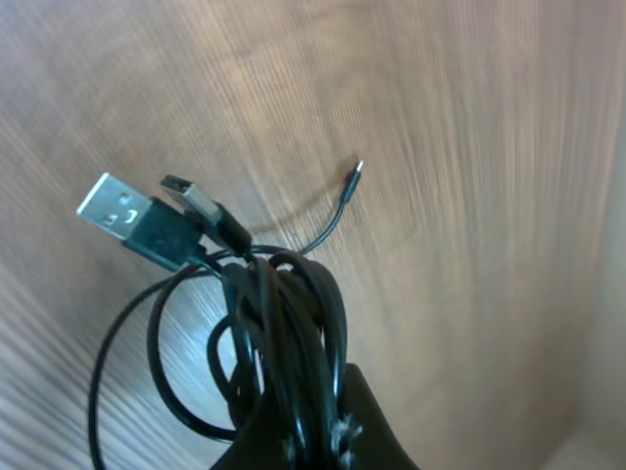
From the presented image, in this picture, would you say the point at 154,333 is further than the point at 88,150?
Yes

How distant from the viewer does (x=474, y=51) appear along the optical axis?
0.287 metres

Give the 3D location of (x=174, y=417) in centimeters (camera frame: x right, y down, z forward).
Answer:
(-9.0, 11.8, 27.3)

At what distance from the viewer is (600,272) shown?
56.3 centimetres

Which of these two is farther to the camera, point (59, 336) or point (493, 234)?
point (493, 234)

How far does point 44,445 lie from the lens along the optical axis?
0.234m

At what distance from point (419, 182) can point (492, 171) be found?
3.33 inches

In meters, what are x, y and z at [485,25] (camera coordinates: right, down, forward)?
(0.117, -0.142, 0.283)

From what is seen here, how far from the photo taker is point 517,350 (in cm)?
51.5

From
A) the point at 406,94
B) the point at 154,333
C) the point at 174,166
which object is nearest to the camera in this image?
the point at 174,166

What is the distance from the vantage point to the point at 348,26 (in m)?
0.231

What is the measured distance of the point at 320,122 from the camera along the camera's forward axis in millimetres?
245

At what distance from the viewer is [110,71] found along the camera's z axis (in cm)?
18.1

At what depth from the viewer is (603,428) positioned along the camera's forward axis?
784mm

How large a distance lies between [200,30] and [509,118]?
252mm

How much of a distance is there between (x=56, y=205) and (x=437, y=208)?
25.5cm

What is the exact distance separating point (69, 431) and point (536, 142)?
1.330 feet
